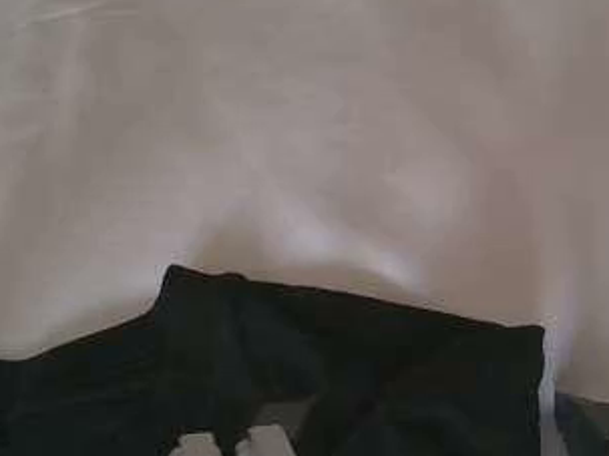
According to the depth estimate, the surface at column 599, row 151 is 23.7cm from the camera.
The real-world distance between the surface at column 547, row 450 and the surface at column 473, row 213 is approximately 8.7cm.
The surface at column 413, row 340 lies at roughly 22.1cm from the camera.
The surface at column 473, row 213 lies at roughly 25.0cm from the camera.
